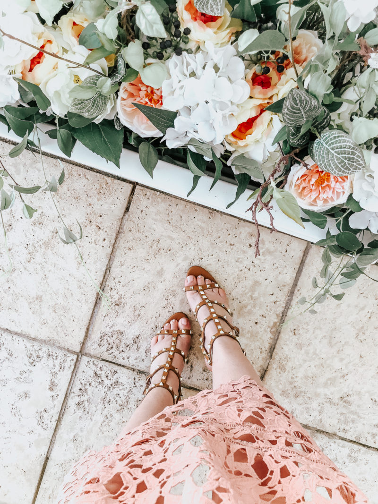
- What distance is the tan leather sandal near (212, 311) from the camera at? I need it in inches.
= 39.1
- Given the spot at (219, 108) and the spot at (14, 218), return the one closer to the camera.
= spot at (219, 108)
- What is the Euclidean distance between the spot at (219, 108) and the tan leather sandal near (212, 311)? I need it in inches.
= 21.0
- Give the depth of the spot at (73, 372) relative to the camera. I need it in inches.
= 41.0
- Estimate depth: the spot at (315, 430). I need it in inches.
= 41.2
